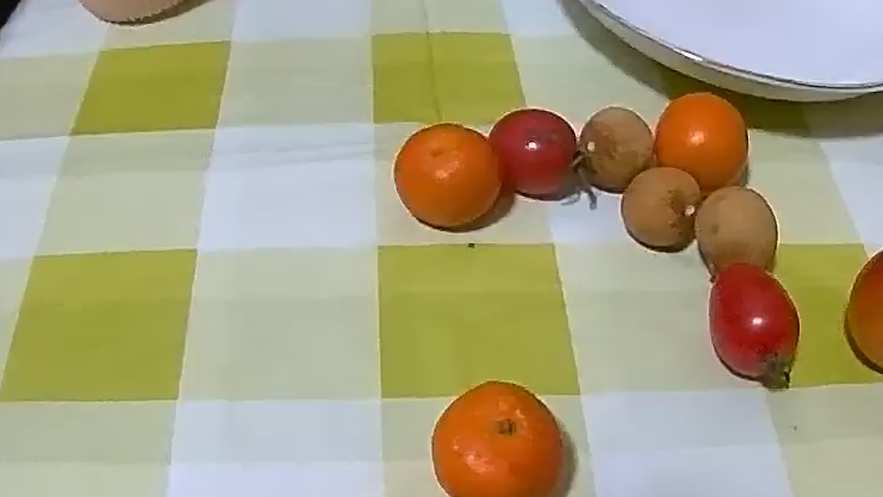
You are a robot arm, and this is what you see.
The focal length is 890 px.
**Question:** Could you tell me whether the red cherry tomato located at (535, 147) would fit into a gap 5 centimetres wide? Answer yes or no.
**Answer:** yes

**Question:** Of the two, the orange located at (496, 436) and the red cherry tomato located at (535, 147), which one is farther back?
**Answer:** red cherry tomato

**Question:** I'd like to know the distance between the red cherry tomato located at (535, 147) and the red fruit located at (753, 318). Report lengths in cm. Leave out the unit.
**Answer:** 8.6

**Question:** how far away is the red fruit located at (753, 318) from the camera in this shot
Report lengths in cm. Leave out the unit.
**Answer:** 23.3

